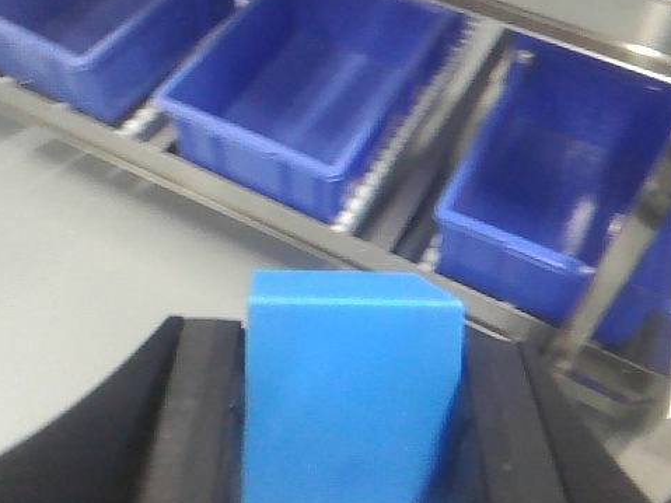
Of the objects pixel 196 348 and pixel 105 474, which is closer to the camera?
pixel 105 474

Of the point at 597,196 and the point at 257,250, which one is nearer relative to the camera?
the point at 597,196

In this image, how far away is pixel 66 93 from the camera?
118.3 centimetres

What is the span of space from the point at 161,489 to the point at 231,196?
1094 mm

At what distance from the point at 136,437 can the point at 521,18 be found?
0.71 metres

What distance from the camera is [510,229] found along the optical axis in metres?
1.17

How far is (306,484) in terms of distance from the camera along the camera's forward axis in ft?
0.37

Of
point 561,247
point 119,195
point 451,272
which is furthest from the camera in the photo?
point 119,195

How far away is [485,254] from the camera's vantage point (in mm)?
988

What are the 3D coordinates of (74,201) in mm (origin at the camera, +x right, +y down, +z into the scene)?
(-496, -96, 1325)

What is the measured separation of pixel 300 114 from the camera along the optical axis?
132.1 centimetres

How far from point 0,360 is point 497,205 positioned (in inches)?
33.92

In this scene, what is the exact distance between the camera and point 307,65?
1377 millimetres

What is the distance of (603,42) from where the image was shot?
0.69 metres

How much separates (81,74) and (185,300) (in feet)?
1.39

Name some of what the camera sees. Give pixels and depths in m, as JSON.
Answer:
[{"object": "blue block", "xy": [353, 408], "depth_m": 0.107}, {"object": "floor", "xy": [31, 278], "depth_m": 1.208}]

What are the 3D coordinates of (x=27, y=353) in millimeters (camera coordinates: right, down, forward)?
(-507, 168, 1156)

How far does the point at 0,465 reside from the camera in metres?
0.07
